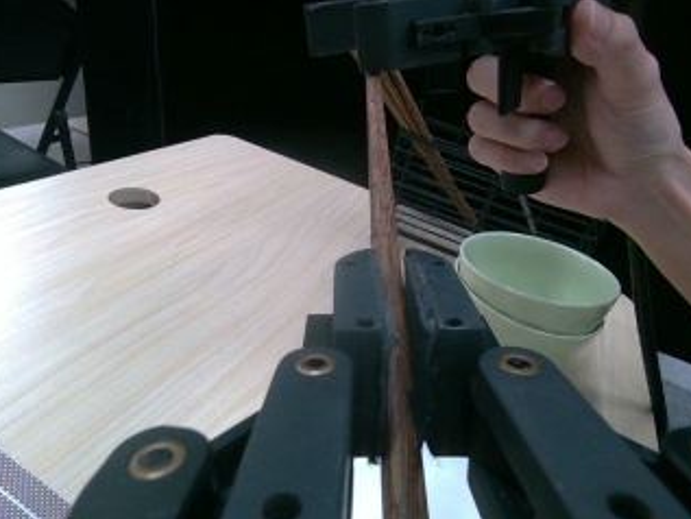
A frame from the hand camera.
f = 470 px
<question>How far apart, point to point, are the surface at 212,363 and the surface at 591,280, in centimetres? Reply in plain English.</question>
<answer>roughly 30.1 centimetres</answer>
<question>Compared to the surface at 591,280, how much farther from the lens is the surface at 166,44, in centimetres? Reply in plain English.</question>
<answer>That's about 104.1 centimetres.</answer>
<question>what is distance of the surface at 212,363 to the camera
Give it in centimetres. Reply in plain English.</question>
<answer>Somewhere near 32.2 centimetres.</answer>
<question>What's the straight distance from the surface at 83,476 over to the surface at 166,44, in centimetres? Reply in plain English.</question>
<answer>Just about 146.6 centimetres.</answer>
<question>Estimate, in the real 3D scene, the distance from the surface at 42,443 to the surface at 670,225. Give it in centimetres. Reply in plain English.</question>
<answer>Roughly 35.6 centimetres in a straight line.</answer>
